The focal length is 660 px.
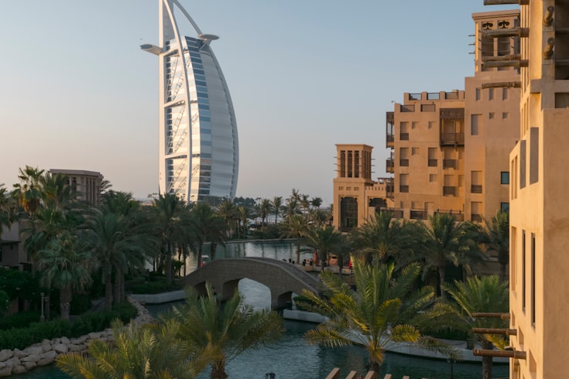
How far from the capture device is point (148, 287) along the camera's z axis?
1789 inches

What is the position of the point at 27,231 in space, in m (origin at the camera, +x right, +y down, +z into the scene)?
(-14.60, 2.39, 37.48)

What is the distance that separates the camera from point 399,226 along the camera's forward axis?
4378cm

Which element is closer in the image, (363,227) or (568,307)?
(568,307)

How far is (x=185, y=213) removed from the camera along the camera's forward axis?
49.9 metres

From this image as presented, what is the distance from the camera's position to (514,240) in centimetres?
1436

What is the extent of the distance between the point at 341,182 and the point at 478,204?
25.8 meters

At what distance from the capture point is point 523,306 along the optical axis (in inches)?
456

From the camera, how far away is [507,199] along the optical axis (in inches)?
1836

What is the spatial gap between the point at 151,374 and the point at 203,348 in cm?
331

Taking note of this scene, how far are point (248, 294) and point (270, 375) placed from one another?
25325mm

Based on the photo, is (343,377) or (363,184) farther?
(363,184)

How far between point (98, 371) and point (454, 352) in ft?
38.4

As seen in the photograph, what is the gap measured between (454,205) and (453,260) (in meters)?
15.1

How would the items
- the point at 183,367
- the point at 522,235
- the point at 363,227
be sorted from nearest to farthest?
the point at 522,235 → the point at 183,367 → the point at 363,227

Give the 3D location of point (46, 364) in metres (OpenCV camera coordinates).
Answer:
(-10.57, 7.78, 29.65)

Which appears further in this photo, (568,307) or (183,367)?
(183,367)

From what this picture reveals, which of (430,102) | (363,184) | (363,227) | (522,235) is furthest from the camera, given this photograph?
(363,184)

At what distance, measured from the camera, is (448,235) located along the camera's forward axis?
39.2 m

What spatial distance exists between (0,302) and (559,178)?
1144 inches

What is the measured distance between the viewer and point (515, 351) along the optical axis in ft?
37.8

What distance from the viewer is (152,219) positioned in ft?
149

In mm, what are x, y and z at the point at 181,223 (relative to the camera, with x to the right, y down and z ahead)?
(-7484, 2490, 48177)
